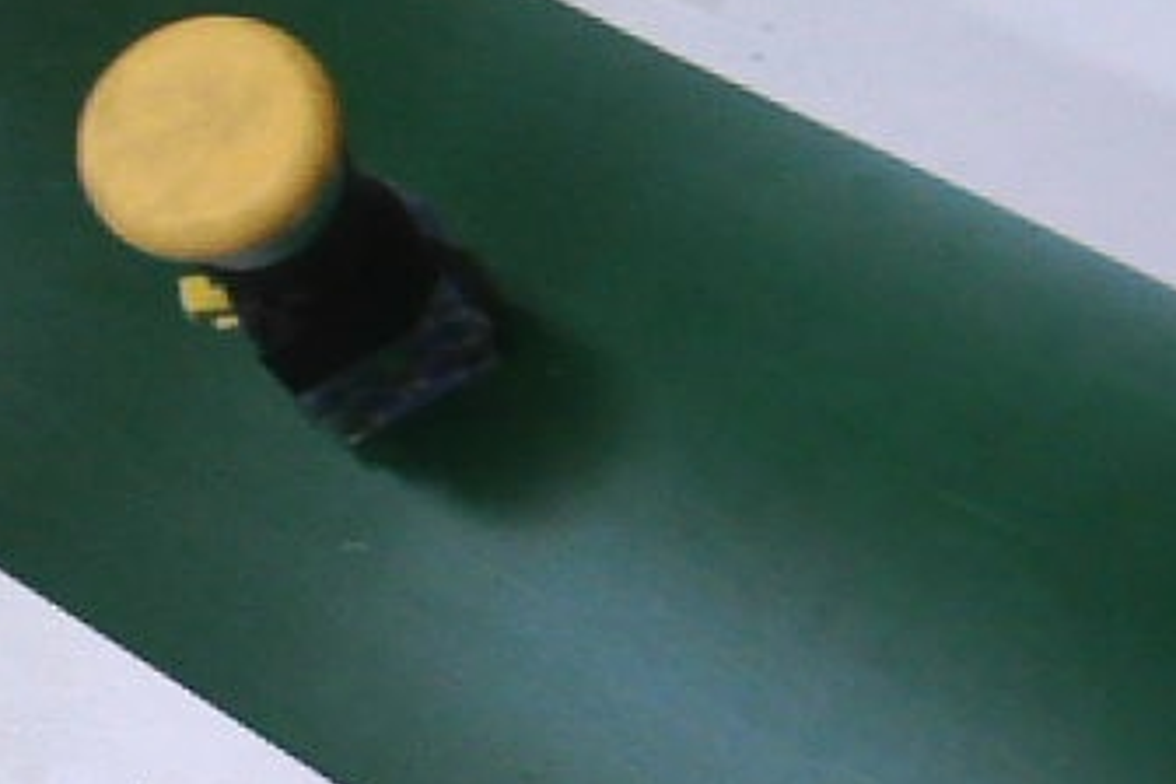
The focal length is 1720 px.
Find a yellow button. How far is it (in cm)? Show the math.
Location: (211, 148)
Edge pixels: (78, 141), (341, 141)
Apparent size = 341 − 78 = 263 px
Physical size ≈ 3.6 cm
Depth = focal length × physical size ÷ apparent size = 1720 × 3.6 ÷ 263 = 23.5 cm
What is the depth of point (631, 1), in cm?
41.0
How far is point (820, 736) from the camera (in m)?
0.28
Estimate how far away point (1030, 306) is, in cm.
30.0
